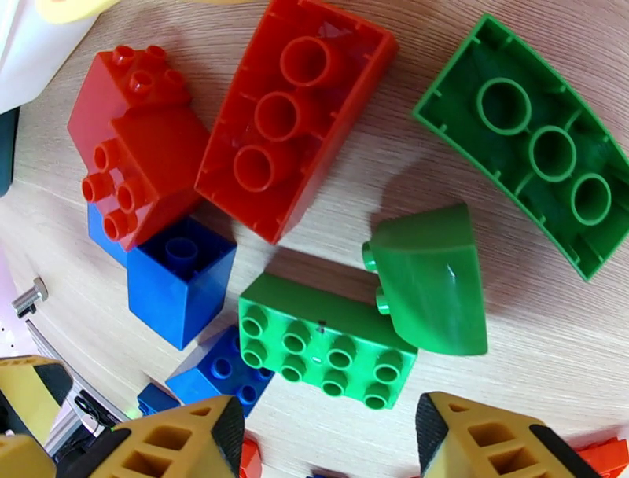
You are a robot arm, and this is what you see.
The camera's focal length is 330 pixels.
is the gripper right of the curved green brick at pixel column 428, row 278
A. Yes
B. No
B. No
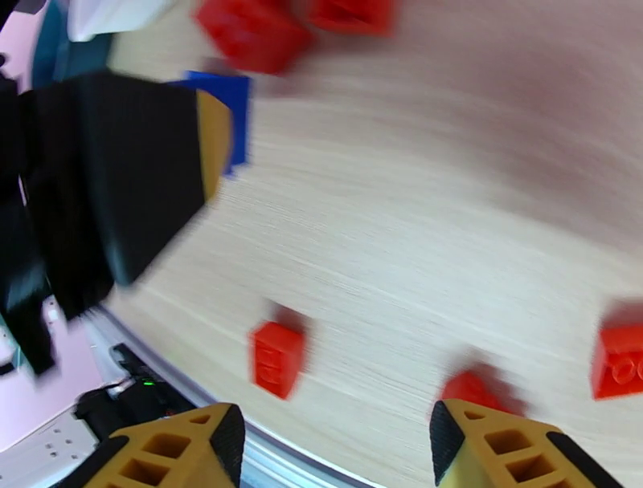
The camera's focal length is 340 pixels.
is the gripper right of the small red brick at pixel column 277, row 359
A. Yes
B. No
A. Yes
